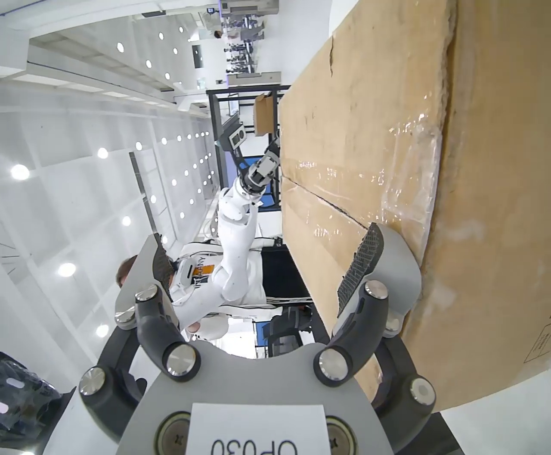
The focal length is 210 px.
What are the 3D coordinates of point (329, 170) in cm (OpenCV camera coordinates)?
(5.1, -4.0, 16.3)

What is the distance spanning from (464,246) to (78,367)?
4.633m

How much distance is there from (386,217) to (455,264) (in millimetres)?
33

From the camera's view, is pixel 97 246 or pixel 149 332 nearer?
pixel 149 332

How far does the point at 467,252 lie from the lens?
7.4cm

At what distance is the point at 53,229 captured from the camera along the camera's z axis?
9.286 feet

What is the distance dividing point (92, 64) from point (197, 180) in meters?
3.422

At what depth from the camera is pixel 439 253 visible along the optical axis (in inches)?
2.93

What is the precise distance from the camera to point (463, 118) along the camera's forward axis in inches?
2.63

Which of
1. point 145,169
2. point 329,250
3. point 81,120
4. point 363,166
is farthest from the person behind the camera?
point 145,169

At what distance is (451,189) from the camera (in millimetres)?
67

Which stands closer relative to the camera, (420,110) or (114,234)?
(420,110)

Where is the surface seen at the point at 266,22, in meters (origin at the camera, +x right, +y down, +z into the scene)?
(0.046, -3.828, 3.721)

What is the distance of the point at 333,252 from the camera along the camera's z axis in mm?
174

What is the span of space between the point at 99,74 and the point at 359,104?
16.995 feet

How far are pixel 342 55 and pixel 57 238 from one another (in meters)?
4.135

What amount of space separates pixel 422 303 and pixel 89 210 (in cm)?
442.5

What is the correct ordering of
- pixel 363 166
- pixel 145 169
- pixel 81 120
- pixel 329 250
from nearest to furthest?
pixel 363 166
pixel 329 250
pixel 81 120
pixel 145 169

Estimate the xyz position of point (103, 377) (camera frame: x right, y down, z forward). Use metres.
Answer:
(-0.050, 0.048, 0.060)

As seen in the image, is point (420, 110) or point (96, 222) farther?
point (96, 222)

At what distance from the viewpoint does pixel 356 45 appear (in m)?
0.103

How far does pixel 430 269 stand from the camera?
77 mm

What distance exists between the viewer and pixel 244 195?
1.646ft
